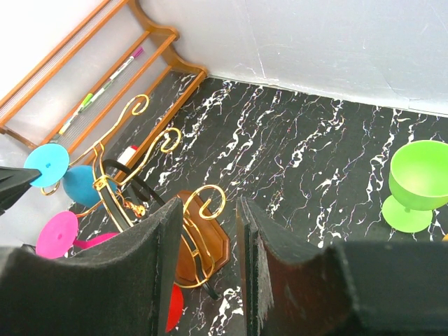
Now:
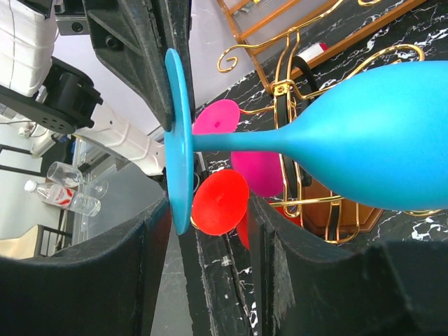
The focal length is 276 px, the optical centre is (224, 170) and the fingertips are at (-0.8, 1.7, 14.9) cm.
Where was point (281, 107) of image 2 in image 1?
[106, 198]
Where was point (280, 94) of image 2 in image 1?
[101, 187]
